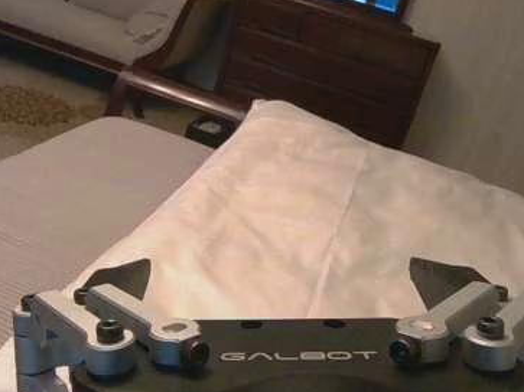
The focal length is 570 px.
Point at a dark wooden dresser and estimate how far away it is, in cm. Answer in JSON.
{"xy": [329, 61], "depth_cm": 317.8}
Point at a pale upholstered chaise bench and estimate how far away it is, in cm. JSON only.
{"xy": [54, 19], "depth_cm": 329.3}
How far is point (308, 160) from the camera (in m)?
1.390
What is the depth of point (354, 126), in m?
3.236
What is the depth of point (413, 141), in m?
3.681
